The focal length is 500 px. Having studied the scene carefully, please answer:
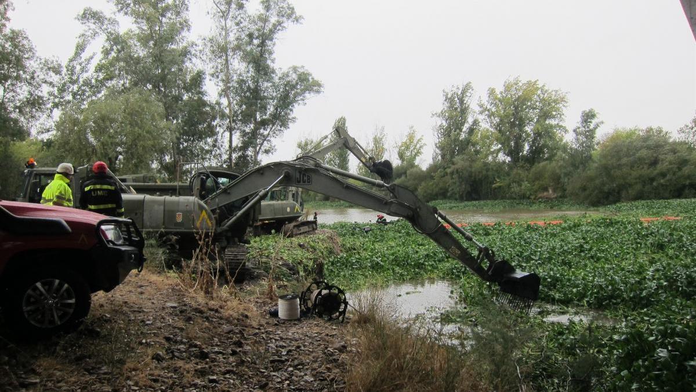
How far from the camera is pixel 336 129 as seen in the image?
48.1 feet

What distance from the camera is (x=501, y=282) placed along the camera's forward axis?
28.7 ft

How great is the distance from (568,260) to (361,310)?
23.1 feet

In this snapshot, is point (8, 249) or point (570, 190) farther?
point (570, 190)

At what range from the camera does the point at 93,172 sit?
802 centimetres

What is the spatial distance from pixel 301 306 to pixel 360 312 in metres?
1.31

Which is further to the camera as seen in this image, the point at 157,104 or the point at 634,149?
the point at 634,149

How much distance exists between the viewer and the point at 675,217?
22.8 meters

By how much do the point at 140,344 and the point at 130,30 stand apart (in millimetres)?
34960

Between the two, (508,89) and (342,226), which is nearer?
(342,226)

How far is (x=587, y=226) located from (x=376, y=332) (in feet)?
52.7

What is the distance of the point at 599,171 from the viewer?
138 feet

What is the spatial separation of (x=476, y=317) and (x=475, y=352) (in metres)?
2.19

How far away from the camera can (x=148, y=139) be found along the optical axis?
1166 inches

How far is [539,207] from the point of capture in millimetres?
44188

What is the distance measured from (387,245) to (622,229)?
8.17m

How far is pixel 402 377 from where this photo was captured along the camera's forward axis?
15.7ft

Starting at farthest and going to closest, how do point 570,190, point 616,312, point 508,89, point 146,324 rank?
point 508,89 → point 570,190 → point 616,312 → point 146,324

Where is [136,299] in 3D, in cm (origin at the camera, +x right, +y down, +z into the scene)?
(-286, 139, 679)

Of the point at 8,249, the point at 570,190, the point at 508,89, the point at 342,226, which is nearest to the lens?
the point at 8,249

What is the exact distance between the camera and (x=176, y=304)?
6.79 m

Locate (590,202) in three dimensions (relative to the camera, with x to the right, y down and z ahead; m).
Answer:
(20.14, 0.58, 41.91)

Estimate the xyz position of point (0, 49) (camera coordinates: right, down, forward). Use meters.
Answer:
(-19.28, -8.15, 27.98)
